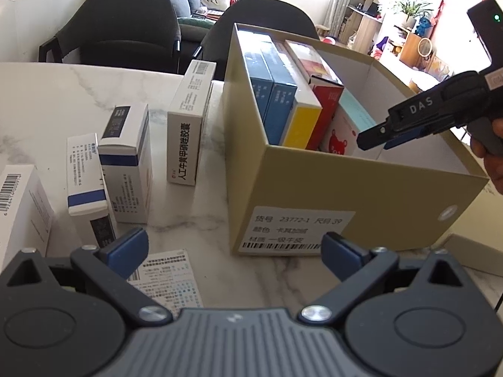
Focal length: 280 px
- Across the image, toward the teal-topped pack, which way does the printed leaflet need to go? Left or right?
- Right.
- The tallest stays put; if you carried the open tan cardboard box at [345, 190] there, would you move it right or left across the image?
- Left.
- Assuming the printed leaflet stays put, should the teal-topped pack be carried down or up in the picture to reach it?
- Down.
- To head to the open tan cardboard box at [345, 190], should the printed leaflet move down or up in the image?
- Up.
